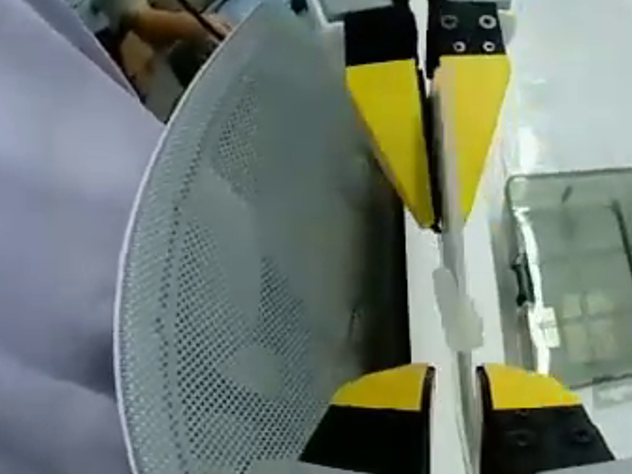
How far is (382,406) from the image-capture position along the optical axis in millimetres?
88

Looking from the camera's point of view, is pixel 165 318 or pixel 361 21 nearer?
pixel 361 21

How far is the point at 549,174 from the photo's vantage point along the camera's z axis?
0.854 ft

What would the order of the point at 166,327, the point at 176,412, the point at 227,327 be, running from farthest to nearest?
the point at 227,327
the point at 166,327
the point at 176,412

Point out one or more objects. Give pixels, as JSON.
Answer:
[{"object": "thin white divider strip", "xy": [455, 295]}]

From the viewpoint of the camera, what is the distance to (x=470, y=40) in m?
0.10

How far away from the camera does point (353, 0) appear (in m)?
0.11

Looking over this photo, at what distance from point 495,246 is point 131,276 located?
0.26 meters

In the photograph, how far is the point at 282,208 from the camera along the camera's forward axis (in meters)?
0.30

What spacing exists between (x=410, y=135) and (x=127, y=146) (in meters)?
0.21

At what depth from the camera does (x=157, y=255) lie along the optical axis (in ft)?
0.72

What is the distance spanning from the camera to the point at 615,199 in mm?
263

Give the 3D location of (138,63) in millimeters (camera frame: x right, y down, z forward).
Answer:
(-736, -614, 1335)

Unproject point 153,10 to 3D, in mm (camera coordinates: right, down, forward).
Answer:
(-527, -610, 963)

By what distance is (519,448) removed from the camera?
0.07 meters

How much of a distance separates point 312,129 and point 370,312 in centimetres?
16.1

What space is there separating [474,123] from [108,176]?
217 mm

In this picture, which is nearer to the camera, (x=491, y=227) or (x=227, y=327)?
(x=227, y=327)
